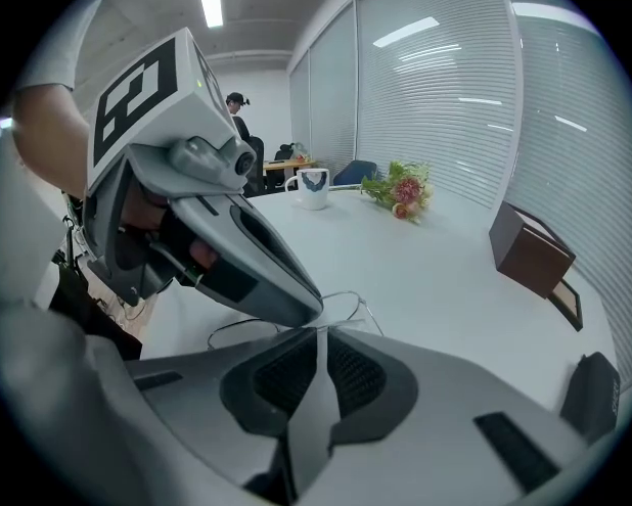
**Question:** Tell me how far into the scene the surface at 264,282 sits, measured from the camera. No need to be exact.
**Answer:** About 9 centimeters

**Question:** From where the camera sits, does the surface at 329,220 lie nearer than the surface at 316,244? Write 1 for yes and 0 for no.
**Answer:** 0

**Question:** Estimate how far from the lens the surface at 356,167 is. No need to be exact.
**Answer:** About 111 centimeters

